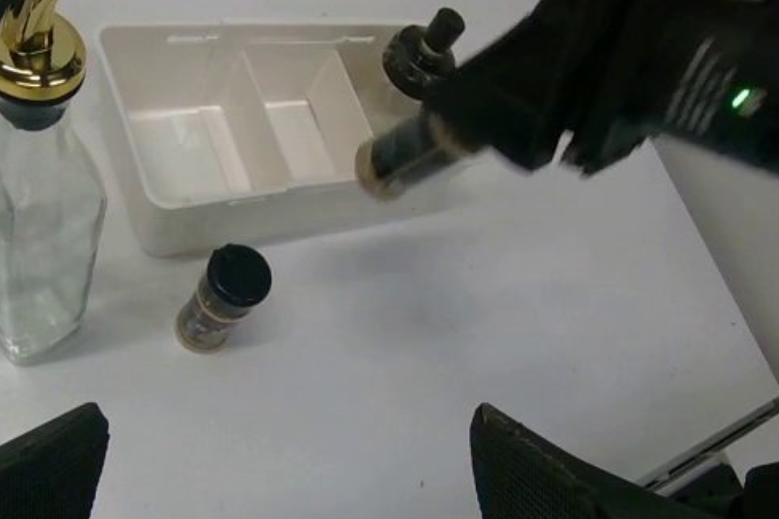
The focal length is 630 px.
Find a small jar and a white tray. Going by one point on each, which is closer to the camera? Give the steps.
Small jar: pixel (237, 280), depth ≈ 37.6 cm
White tray: pixel (237, 123), depth ≈ 51.5 cm
Comparison: 37.6 < 51.5
Closer to the camera: small jar
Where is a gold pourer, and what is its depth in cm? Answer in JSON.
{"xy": [27, 51], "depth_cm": 19.0}
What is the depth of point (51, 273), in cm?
31.2
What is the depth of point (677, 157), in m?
0.779
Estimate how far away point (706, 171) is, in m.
0.762
